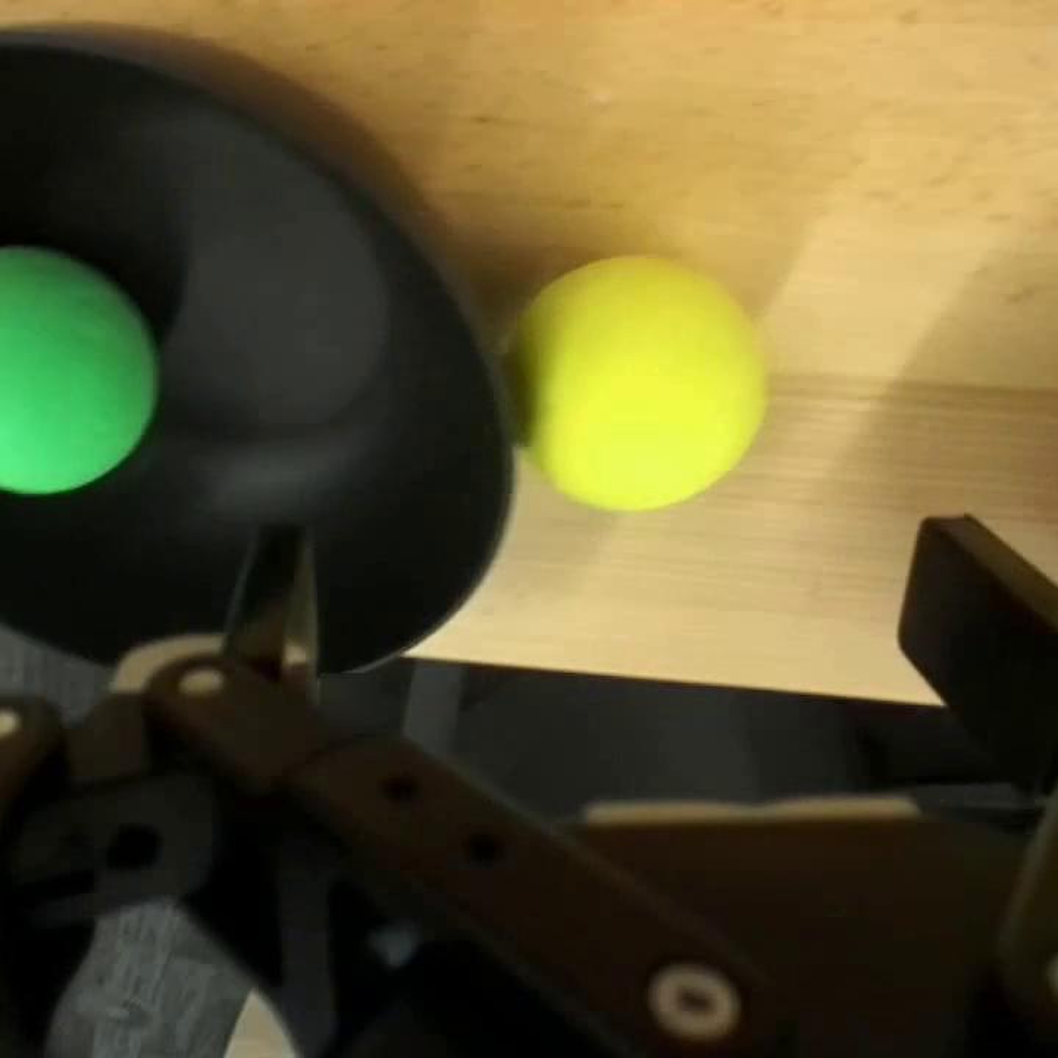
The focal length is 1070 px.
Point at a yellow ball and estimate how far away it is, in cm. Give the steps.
Pixel: (647, 382)
Edge pixels: (619, 257), (661, 507)
Size in pixels = √((661 − 619)² + (507 − 257)²) = 254 px
Actual size ≈ 5.7 cm
Depth = focal length × actual size ÷ size in pixels = 1070 × 5.7 ÷ 254 = 24.0 cm
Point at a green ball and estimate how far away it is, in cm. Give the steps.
Pixel: (25, 369)
Edge pixels: (24, 247), (24, 494)
Size in pixels = 494 − 247 = 247 px
Actual size ≈ 5.7 cm
Depth = focal length × actual size ÷ size in pixels = 1070 × 5.7 ÷ 247 = 24.7 cm
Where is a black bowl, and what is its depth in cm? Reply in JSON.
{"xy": [285, 294], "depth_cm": 27.9}
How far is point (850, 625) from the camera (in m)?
0.33
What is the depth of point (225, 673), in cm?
11.6
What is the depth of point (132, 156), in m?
0.26
